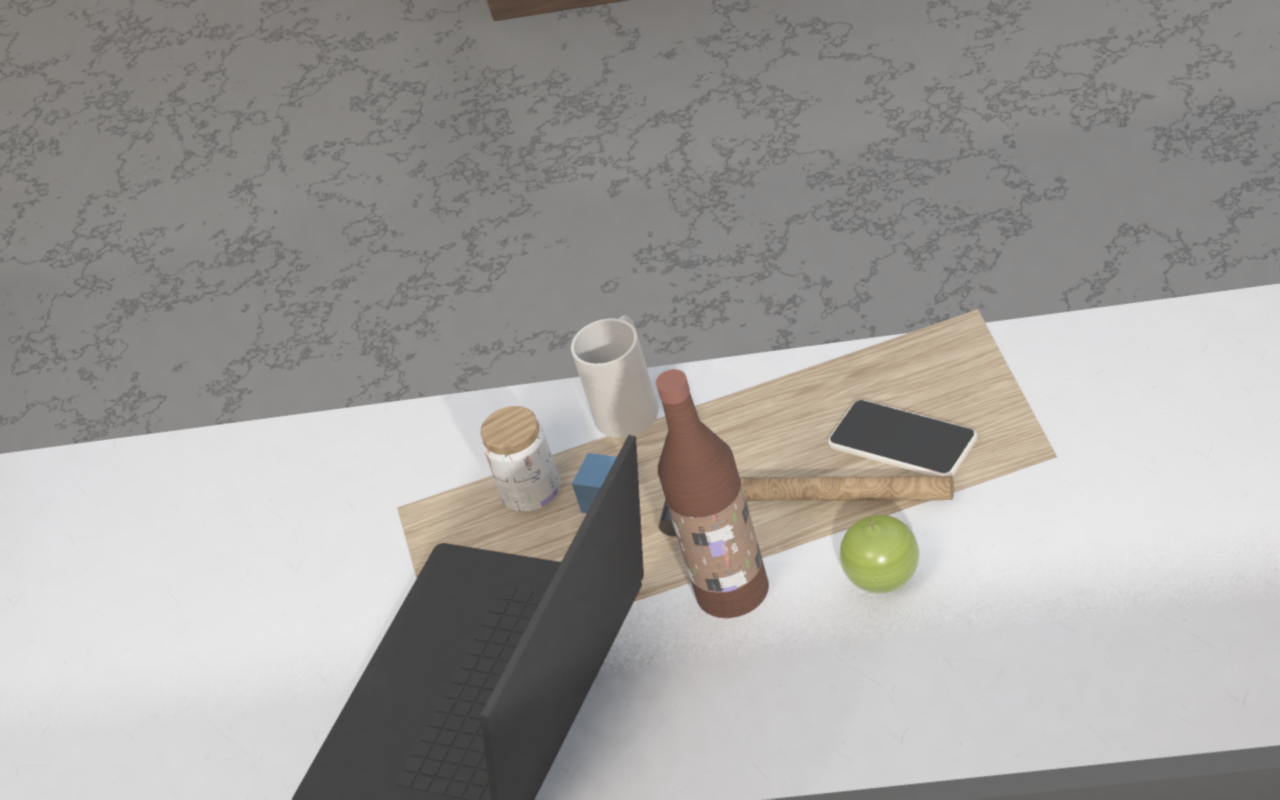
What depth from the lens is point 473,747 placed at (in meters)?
2.845

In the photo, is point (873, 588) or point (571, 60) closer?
point (873, 588)

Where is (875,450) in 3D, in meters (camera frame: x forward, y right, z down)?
(3.022, 0.246, 0.053)

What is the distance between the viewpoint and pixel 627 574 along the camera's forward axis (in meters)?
2.904

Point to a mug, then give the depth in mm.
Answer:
[615,377], 3069 mm

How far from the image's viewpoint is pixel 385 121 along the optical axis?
468.7 centimetres

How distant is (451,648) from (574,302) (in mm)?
1382

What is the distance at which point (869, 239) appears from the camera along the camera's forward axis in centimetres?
422.6

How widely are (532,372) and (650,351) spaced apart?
17.5 cm

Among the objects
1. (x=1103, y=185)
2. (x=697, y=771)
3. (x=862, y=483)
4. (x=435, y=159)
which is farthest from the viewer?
(x=435, y=159)

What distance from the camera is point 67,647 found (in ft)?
10.130

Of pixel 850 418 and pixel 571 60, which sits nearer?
pixel 850 418

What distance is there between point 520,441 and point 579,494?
0.287 ft

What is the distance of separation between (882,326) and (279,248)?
3.307 ft

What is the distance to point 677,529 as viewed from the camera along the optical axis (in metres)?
2.845

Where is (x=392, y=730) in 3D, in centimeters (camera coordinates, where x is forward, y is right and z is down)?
(288.5, -24.7, 33.0)

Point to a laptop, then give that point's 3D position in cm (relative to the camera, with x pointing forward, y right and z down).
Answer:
(465,652), at (293.9, -17.7, 25.7)

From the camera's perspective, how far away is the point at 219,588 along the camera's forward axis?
3.101 m

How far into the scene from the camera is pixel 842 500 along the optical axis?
2.988 meters
